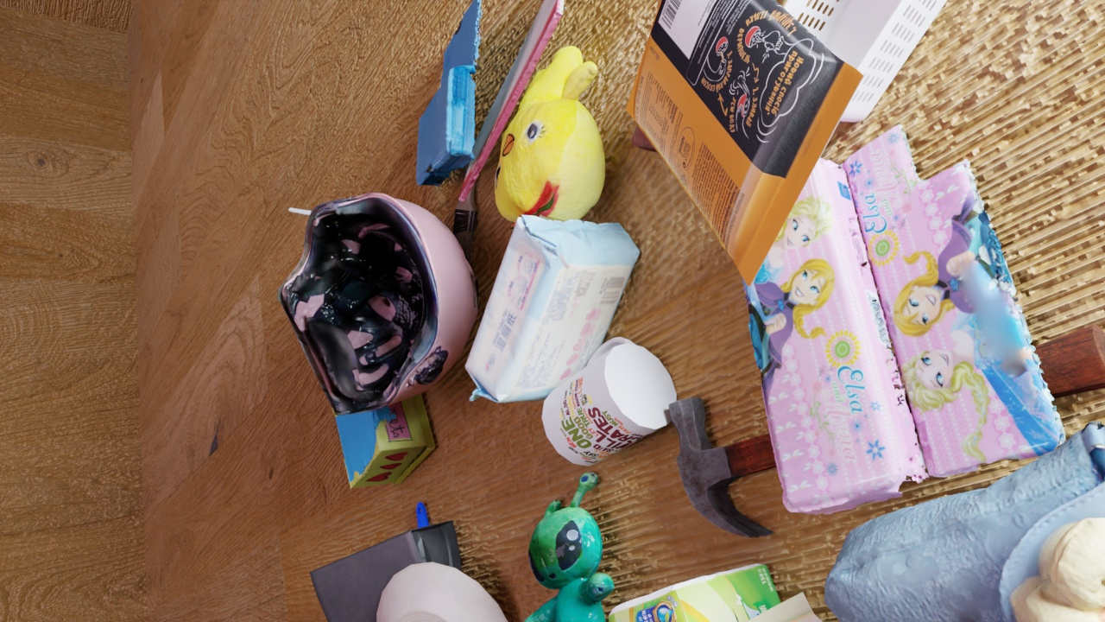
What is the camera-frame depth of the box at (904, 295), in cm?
48.8
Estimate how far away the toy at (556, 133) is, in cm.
74.2
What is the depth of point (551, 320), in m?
0.670
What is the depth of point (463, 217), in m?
0.915
